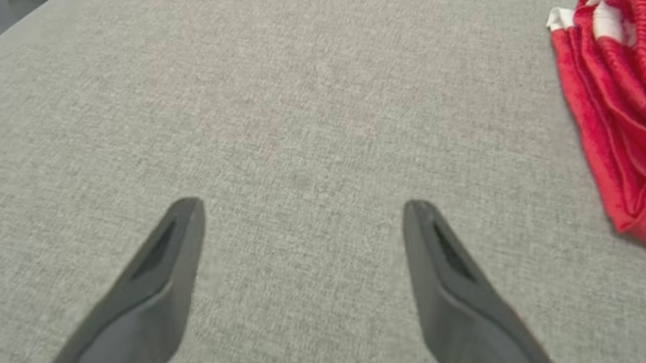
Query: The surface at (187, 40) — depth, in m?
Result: 0.259 m.
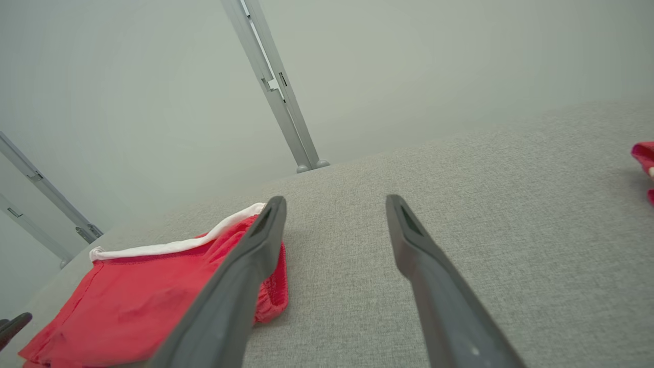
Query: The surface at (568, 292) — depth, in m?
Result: 0.159 m.
